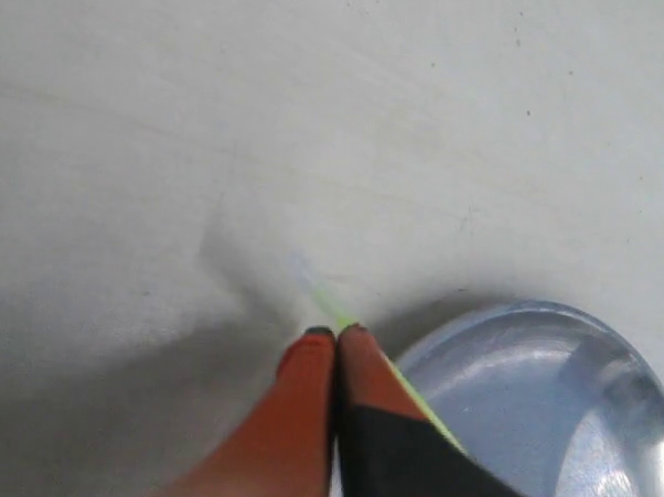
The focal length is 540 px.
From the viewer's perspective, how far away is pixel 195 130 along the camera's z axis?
123 mm

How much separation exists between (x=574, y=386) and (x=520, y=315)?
46 millimetres

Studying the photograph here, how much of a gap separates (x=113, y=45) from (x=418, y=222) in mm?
98

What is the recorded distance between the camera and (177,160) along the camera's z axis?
120 mm

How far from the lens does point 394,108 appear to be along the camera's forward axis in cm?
16.6

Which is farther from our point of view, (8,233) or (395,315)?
(395,315)

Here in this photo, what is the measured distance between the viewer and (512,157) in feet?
0.671

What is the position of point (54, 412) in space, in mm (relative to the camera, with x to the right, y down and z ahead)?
(-51, 30, 102)

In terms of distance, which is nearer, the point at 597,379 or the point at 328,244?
the point at 328,244

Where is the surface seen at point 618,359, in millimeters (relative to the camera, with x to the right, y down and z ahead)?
(114, 44, 221)

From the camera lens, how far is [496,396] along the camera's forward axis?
0.609ft

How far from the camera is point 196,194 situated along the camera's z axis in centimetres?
12.2

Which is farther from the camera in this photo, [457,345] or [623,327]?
[623,327]

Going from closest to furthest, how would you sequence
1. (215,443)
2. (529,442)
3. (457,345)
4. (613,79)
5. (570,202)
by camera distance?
(215,443) < (457,345) < (529,442) < (570,202) < (613,79)

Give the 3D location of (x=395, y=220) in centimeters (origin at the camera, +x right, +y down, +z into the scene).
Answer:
(1.9, -0.8, 16.2)

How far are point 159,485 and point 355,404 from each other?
53 mm

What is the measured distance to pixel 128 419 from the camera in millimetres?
110

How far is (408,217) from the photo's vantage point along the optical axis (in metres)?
0.166

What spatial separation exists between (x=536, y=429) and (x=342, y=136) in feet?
0.417

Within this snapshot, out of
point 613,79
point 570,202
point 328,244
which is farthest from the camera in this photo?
point 613,79

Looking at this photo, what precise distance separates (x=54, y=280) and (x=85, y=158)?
0.025 m

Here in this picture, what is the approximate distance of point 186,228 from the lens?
12.0 centimetres

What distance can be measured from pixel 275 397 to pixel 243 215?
2.15 inches
